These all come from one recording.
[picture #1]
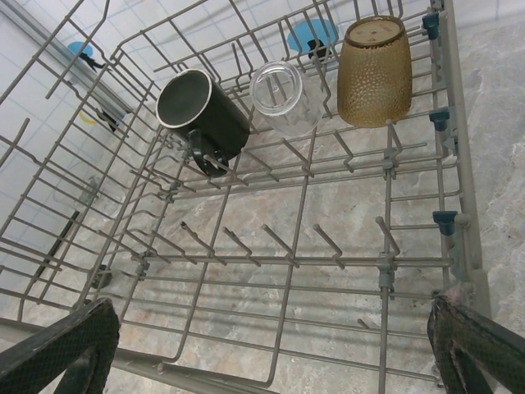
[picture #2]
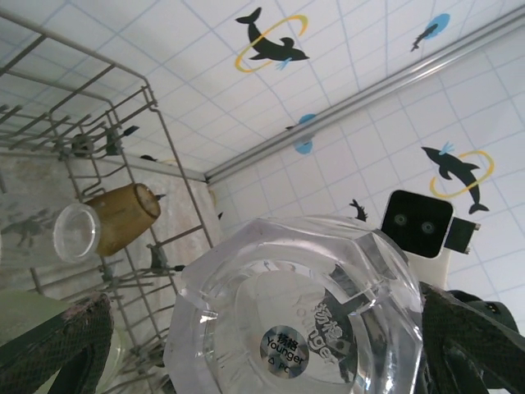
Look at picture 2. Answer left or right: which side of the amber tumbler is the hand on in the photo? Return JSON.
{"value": "right"}
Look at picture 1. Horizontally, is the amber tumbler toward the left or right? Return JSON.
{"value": "right"}
